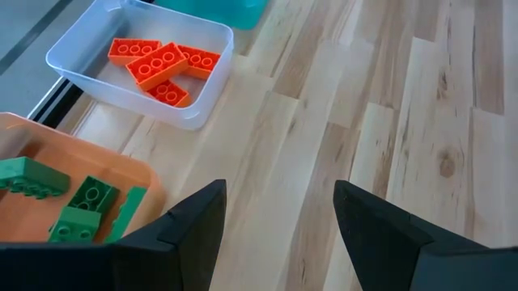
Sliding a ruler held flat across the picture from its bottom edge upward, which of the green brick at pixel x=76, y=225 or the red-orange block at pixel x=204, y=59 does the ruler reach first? The green brick.
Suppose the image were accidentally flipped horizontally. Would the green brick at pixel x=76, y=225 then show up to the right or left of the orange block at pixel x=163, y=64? Right.
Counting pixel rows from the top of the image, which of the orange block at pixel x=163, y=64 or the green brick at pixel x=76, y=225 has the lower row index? The orange block.
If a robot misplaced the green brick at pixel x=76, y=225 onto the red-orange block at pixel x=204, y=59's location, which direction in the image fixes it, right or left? Left.
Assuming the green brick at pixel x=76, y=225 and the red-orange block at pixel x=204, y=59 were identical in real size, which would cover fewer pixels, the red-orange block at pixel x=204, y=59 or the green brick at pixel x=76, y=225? The red-orange block.
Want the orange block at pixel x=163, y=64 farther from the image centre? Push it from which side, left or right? Right.
